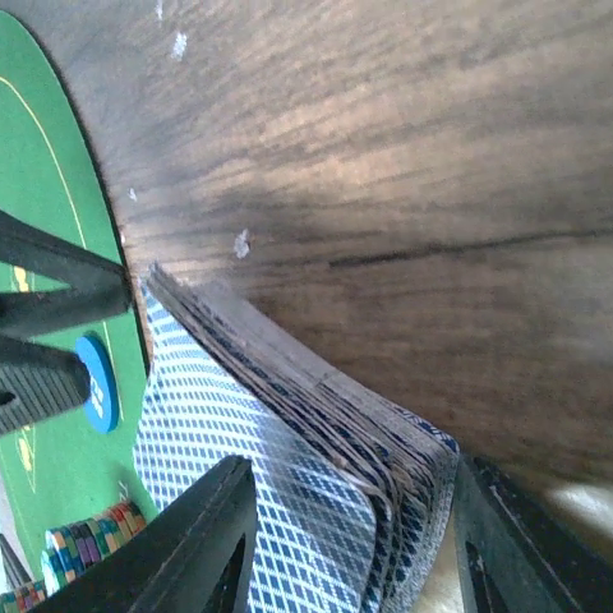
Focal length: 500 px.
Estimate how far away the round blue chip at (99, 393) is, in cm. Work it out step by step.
Real span ~ 4.8 cm
Endpoints: (91, 335), (105, 431)
Span in pixels = sqrt((105 - 91)**2 + (431 - 335)**2) = 97 px
Distance = focal length * real span / span in pixels = 500 * 4.8 / 97 = 24.7 cm
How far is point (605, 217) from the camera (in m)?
0.07
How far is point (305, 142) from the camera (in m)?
0.12
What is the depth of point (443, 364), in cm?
9.8
